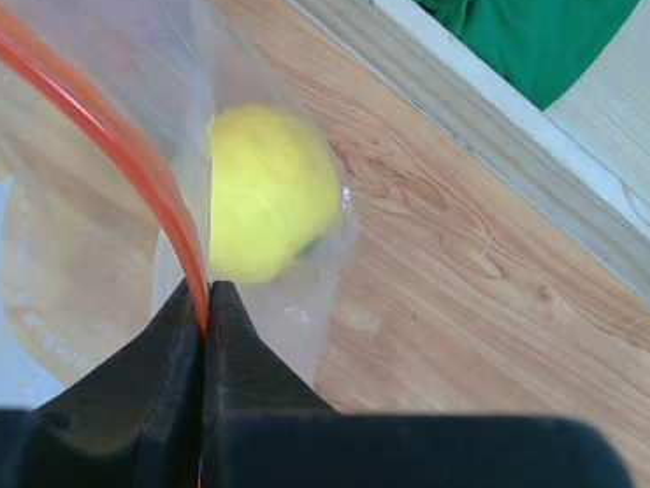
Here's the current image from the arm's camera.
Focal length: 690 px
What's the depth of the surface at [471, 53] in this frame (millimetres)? Roughly 354 mm.
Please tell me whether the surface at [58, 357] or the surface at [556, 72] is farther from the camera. The surface at [556, 72].
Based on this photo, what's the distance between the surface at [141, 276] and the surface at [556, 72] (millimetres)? Roughly 266 mm.
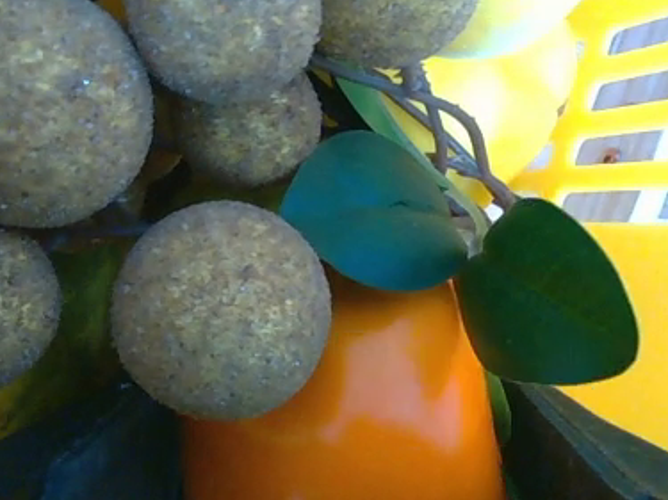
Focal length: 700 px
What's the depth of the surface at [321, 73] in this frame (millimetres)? Roughly 108 mm.
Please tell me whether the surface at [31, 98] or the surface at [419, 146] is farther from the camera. The surface at [419, 146].
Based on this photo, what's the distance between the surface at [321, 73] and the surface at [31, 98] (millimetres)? Roughly 50 mm.
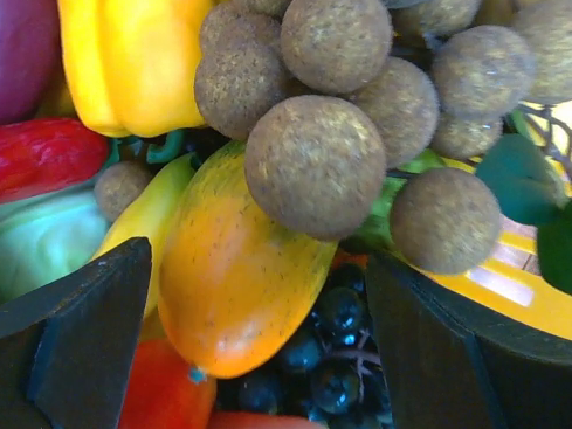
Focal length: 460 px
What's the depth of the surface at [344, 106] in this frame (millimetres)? Roughly 85 mm.
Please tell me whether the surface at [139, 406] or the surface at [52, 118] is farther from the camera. The surface at [52, 118].
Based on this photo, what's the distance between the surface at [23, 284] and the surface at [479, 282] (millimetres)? Roughly 210 mm.
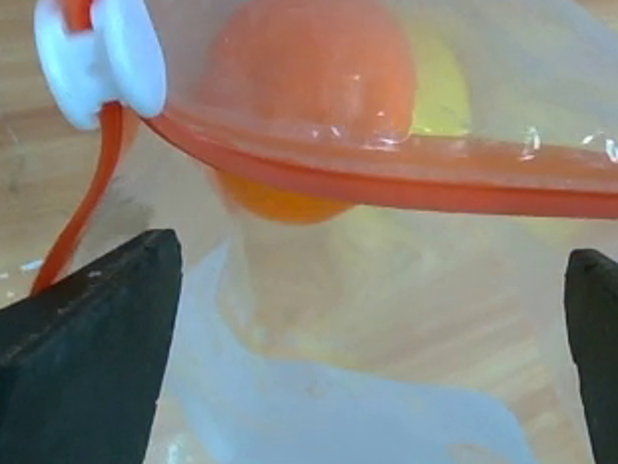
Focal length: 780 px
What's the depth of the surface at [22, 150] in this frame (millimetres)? Roughly 311 mm.
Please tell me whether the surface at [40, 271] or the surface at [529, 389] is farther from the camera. The surface at [529, 389].
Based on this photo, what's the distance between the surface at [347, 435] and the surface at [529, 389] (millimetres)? Roughly 121 mm.
